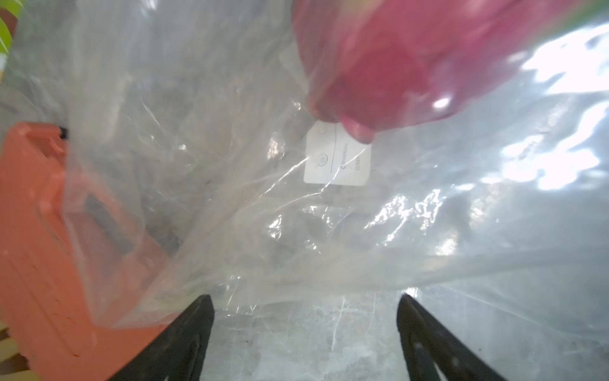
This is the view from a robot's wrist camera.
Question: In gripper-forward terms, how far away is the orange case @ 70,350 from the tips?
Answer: For the fingertips to be even with the orange case @ 70,350, the arm must advance 0.055 meters.

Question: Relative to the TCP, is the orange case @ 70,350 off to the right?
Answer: no

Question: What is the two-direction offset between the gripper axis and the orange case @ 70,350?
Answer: Aligning the claw with the orange case @ 70,350 in gripper coordinates takes 0.225 meters left and 0.135 meters down.

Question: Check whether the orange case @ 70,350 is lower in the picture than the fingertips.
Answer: Yes.

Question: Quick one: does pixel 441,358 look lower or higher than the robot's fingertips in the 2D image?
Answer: In the 2D image, pixel 441,358 appears lower than the robot's fingertips.

